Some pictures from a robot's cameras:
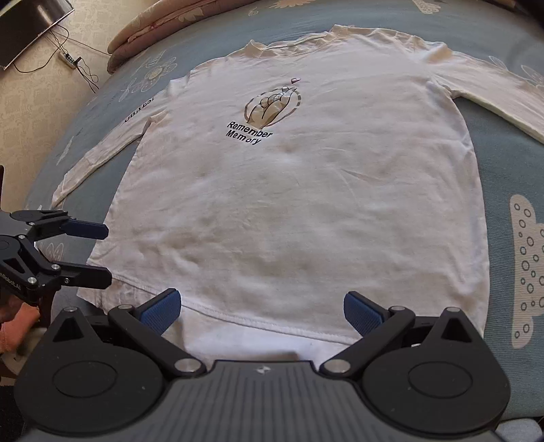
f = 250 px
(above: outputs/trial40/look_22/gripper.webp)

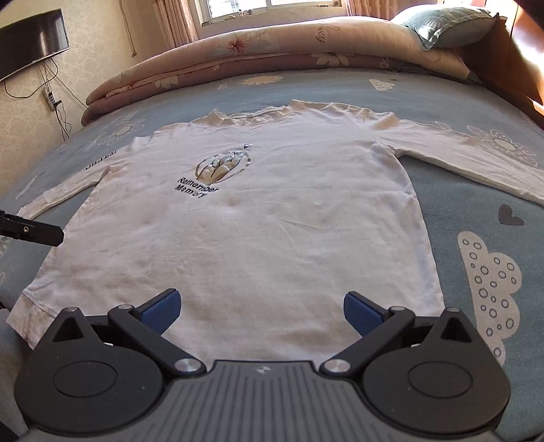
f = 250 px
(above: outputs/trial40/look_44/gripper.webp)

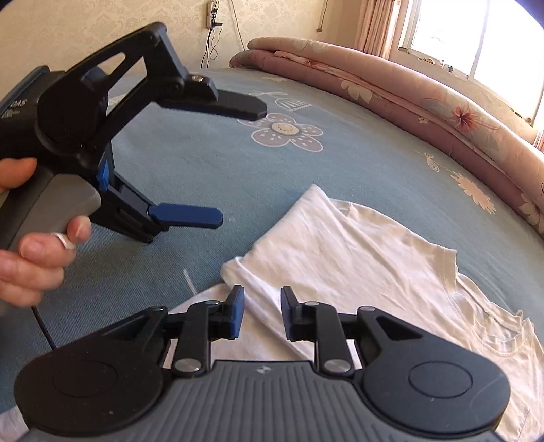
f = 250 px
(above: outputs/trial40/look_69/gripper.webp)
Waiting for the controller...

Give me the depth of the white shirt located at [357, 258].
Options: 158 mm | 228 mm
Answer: 228 mm
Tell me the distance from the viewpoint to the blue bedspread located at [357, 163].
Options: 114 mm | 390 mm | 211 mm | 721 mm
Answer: 390 mm
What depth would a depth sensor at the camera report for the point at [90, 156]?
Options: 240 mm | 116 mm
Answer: 116 mm
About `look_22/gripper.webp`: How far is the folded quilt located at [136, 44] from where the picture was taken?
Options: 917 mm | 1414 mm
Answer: 917 mm
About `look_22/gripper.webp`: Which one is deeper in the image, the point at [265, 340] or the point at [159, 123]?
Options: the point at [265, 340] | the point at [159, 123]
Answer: the point at [159, 123]
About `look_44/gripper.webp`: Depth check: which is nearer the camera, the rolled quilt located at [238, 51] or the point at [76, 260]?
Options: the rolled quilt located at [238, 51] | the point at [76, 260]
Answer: the point at [76, 260]
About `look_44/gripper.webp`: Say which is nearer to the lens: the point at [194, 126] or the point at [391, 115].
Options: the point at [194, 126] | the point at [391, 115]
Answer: the point at [391, 115]
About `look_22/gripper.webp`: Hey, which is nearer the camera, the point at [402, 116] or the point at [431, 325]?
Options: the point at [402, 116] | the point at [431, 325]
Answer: the point at [431, 325]
